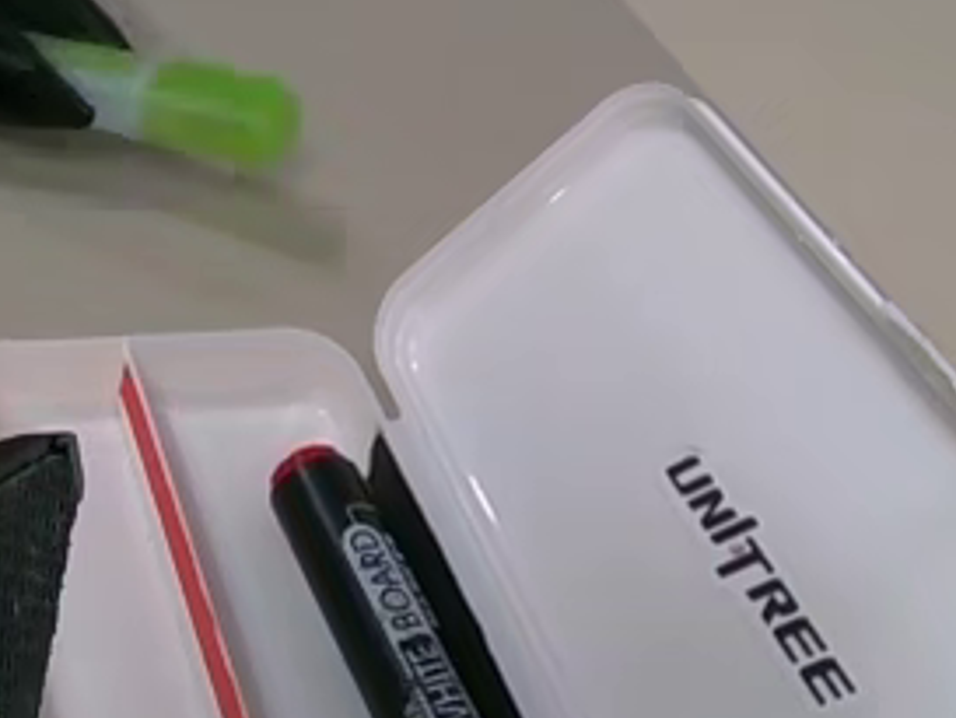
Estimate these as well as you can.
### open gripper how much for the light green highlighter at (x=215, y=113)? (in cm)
2.2 cm

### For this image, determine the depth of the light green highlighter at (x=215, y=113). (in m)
0.358 m

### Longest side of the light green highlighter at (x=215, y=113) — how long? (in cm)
6.1 cm

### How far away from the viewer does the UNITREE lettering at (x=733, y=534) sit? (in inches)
9.7 in

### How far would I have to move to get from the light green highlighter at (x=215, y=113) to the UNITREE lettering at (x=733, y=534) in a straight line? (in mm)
185 mm

